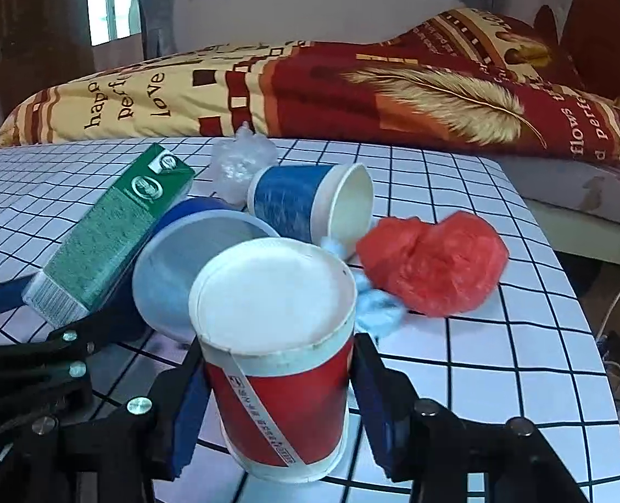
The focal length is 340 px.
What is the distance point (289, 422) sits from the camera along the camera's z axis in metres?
0.10

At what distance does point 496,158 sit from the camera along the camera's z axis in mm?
472

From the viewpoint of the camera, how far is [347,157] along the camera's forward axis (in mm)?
424

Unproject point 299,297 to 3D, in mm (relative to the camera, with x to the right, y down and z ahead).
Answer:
(-3, 13, 97)

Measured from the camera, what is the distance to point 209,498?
11.5 cm

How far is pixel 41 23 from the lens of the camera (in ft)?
4.59

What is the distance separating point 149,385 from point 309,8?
2014 millimetres

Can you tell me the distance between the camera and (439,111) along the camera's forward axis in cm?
45.3

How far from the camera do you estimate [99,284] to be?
15.6 centimetres

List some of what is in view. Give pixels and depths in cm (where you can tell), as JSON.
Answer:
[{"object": "bed", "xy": [579, 205]}, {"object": "crumpled bag", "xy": [436, 260], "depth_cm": 17.9}, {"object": "worktop", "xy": [469, 371], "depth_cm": 17.0}, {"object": "paper cup", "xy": [277, 360], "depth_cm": 8.2}, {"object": "carton", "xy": [107, 238], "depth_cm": 16.4}, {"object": "clear wrapper", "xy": [239, 162]}]

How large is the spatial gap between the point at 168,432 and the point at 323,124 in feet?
1.59

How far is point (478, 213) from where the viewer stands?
0.31 meters

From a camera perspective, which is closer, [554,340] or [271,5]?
[554,340]

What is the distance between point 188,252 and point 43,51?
2.71m

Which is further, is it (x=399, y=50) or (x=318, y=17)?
(x=318, y=17)

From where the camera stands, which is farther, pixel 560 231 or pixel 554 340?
pixel 560 231

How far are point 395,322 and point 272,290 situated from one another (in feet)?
0.40

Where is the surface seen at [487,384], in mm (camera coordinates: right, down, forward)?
(102, 74, 161)
